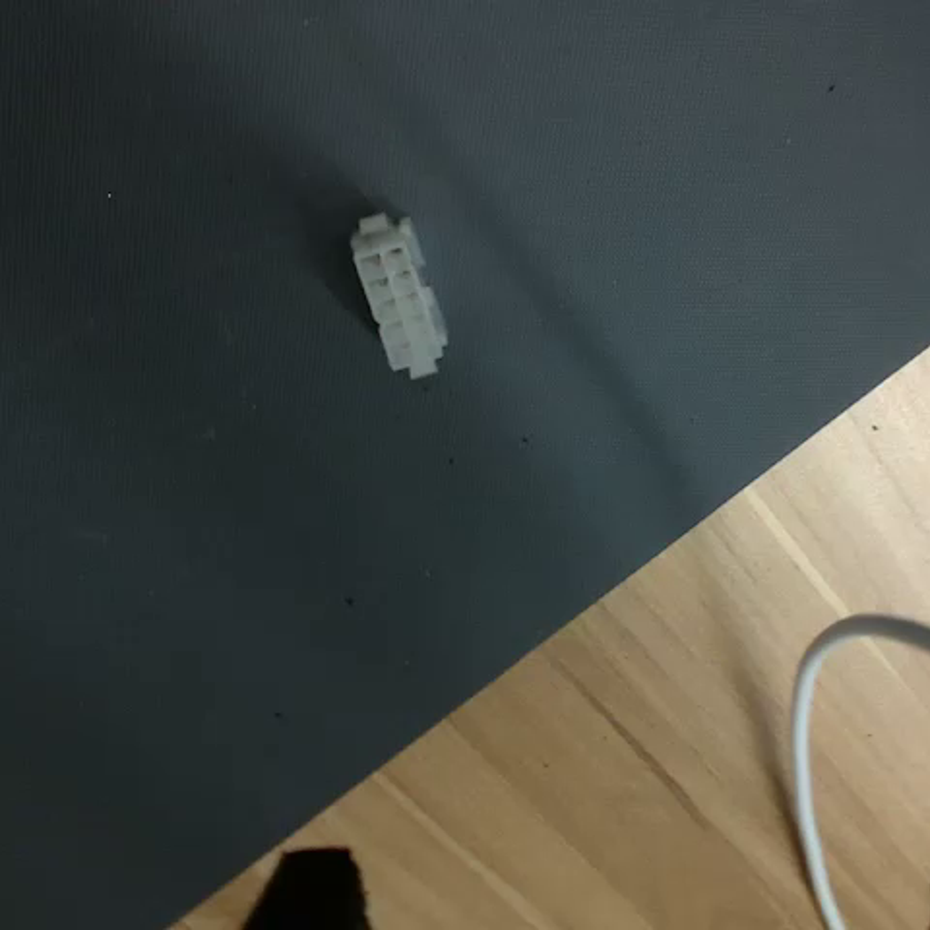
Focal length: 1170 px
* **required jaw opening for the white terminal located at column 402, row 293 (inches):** 0.4
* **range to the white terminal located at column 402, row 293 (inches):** 8.5
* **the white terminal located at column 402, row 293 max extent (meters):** 0.031
